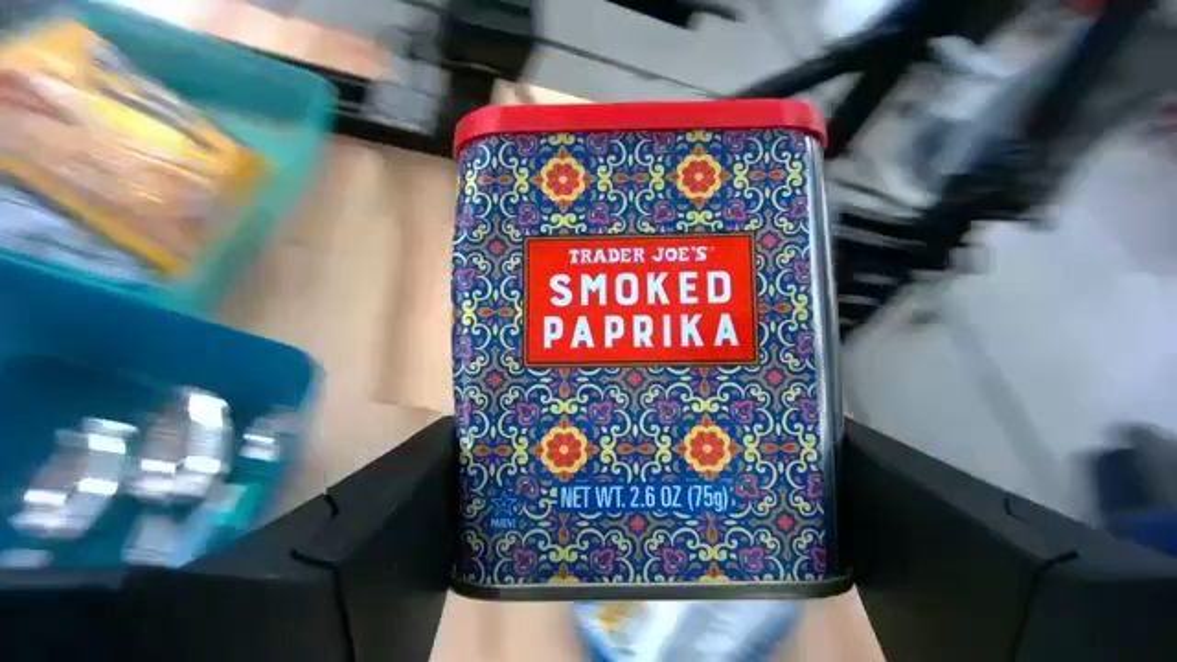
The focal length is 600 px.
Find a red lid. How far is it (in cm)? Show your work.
Location: (742, 113)
Opposite edges: (456, 129), (822, 122)
Span in pixels = √((822 - 456)² + (129 - 122)²) = 366 px
Real span ≈ 5.9 cm
Distance from the camera = focal length × real span / span in pixels = 600 × 5.9 / 366 = 9.7 cm
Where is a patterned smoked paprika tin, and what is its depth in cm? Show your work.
Location: (648, 319)
Opposite edges: (642, 104), (652, 598)
Span in pixels = √((652 - 642)² + (598 - 104)²) = 494 px
Real span ≈ 7.6 cm
Distance from the camera = focal length × real span / span in pixels = 600 × 7.6 / 494 = 9.2 cm
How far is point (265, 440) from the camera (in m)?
0.33
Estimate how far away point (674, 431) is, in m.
0.09
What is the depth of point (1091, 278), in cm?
315.1
